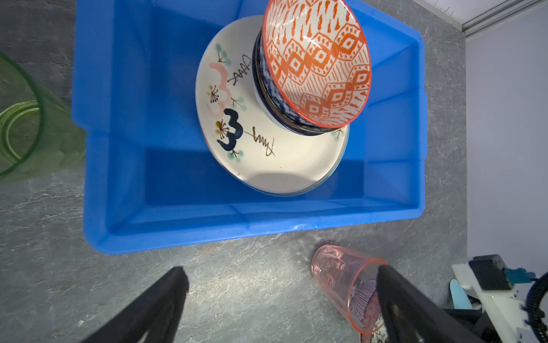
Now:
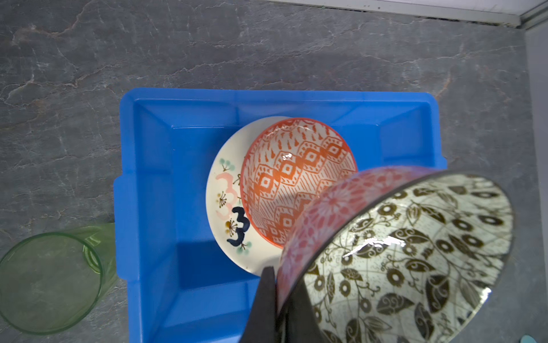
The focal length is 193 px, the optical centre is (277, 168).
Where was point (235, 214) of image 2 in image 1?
[227, 117]
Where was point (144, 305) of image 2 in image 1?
[109, 173]
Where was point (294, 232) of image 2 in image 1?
moved
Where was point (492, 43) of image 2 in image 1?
[446, 36]
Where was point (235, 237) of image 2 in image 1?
[226, 141]
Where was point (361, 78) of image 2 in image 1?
hidden
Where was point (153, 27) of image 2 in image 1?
out of view
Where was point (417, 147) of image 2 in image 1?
[403, 84]
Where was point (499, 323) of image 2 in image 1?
[437, 268]
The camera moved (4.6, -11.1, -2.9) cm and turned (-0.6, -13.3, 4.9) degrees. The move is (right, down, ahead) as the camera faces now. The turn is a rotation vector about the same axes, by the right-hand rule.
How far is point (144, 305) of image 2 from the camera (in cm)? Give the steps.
In image 1: (109, 173)
Lens distortion: small, but non-square pixels can throw off triangulation
Depth by eye ≈ 18.3 cm
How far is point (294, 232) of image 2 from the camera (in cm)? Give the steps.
In image 1: it moved, so can't triangulate
Depth by eye ≈ 8.6 cm
